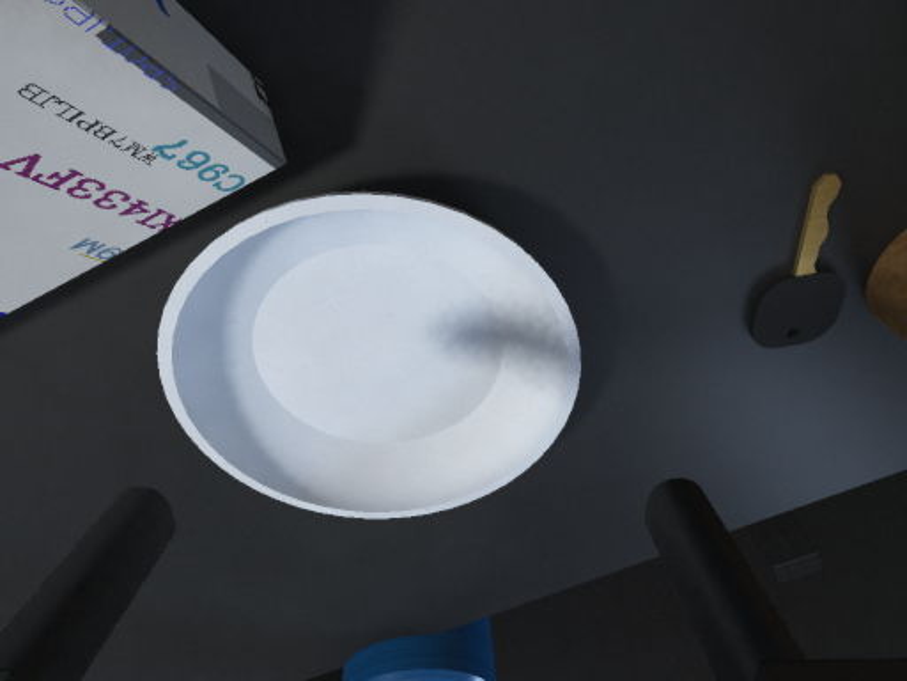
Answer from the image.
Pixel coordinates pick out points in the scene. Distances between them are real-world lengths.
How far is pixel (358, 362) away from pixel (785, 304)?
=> 138mm.
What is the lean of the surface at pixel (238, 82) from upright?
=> 0°.
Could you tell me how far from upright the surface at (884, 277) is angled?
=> 0°.
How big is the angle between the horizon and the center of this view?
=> 54°.
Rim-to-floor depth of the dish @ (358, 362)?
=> 17mm.
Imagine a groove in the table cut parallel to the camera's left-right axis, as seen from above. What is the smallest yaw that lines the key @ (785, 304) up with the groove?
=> 80°.
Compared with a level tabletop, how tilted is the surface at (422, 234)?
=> 31°.
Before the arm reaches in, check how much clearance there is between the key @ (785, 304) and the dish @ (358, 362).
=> 63mm.
